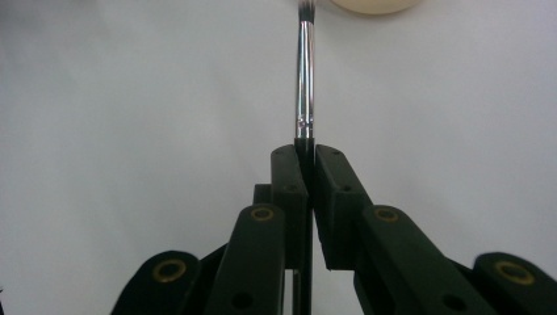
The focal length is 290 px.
Question: Camera-to-surface at (x=493, y=32) range? Answer in inches. Leave out the unit.
Answer: 8.2

Question: Is the surface at (x=389, y=243) at a shallower depth than the surface at (x=336, y=46)? True or false?
Answer: True

Question: Is the surface at (x=326, y=232) at less than 1 inch from the camera? True or false?
Answer: False

